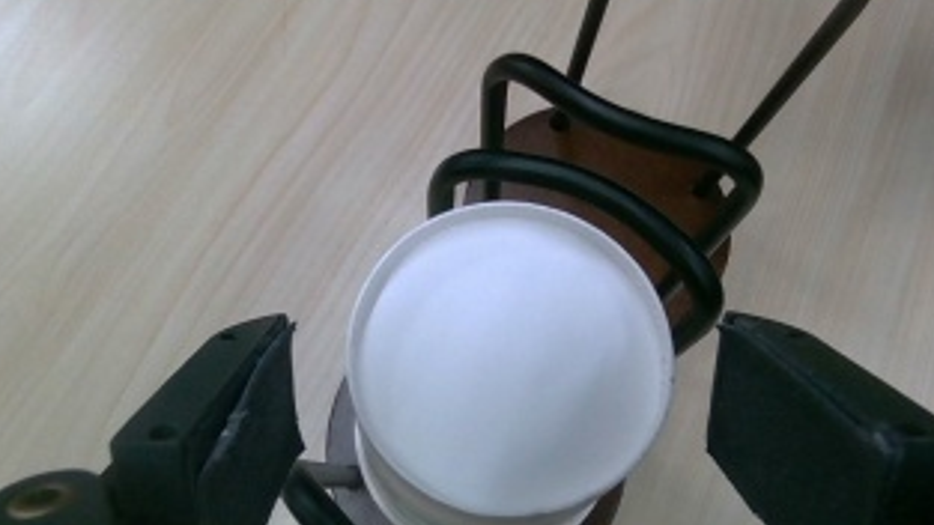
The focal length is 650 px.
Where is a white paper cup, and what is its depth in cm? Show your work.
Location: (508, 359)
Edge pixels: (381, 259), (609, 487)
Span in pixels = √((609 - 381)² + (487 - 259)²) = 322 px
Real span ≈ 5.3 cm
Distance = focal length · real span / span in pixels = 650 · 5.3 / 322 = 10.7 cm
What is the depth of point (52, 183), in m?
0.28
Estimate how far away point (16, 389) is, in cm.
24.9
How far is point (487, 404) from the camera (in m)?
0.11
